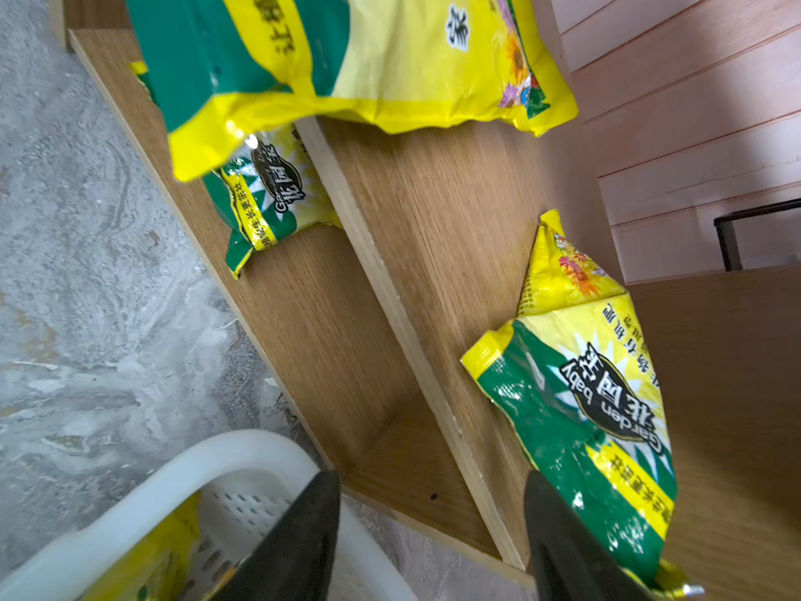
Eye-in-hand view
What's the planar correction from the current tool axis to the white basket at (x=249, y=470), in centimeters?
left by 7.7 centimeters, down by 3.5 centimeters
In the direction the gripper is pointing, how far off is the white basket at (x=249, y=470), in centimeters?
about 3.2 centimeters
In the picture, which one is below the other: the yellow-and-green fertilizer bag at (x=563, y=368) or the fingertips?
the fingertips
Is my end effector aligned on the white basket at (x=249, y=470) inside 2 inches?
no
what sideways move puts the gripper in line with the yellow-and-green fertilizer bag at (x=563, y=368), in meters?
right by 0.052 meters
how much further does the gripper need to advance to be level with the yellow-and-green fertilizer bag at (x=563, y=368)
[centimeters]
about 4.8 centimeters
